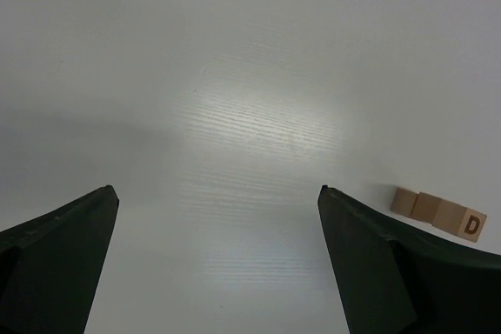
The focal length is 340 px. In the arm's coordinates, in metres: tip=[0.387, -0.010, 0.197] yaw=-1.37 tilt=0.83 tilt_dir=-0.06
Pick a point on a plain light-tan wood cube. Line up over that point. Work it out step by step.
Plain light-tan wood cube: at (455, 218)
Spot straight below the gripper: (170, 156)
Offset right in the image ≈ 0.266 m
Offset up in the image ≈ -0.063 m
Image right, in the arm's axes = (cos(yaw), sin(yaw)) = (cos(-1.37), sin(-1.37)) = (0.199, -0.980)
Image up, in the arm's axes = (-sin(yaw), cos(yaw)) = (0.980, 0.199)
Move = offset right * image right + offset up * image up = 0.266 * (0.199, -0.980) + (-0.063) * (0.980, 0.199) = (-0.009, -0.273) m
Goal = tip + move = (0.387, -0.010) + (-0.009, -0.273) = (0.378, -0.283) m
Distance to move = sqrt((-0.009)^2 + (-0.273)^2) = 0.273 m
Lined up already (within 0.02 m)? 0.273 >= 0.02, so no
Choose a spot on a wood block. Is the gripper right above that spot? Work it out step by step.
Wood block: at (404, 198)
Spot straight below the gripper: (170, 156)
Offset right in the image ≈ 0.266 m
Offset up in the image ≈ -0.057 m
Image right, in the arm's axes = (cos(yaw), sin(yaw)) = (cos(-1.37), sin(-1.37)) = (0.199, -0.980)
Image up, in the arm's axes = (-sin(yaw), cos(yaw)) = (0.980, 0.199)
Move = offset right * image right + offset up * image up = 0.266 * (0.199, -0.980) + (-0.057) * (0.980, 0.199) = (-0.003, -0.272) m
Goal = tip + move = (0.387, -0.010) + (-0.003, -0.272) = (0.384, -0.282) m
Distance to move = sqrt((-0.003)^2 + (-0.272)^2) = 0.272 m
Lined up (within 0.02 m)? 0.272 >= 0.02, so no
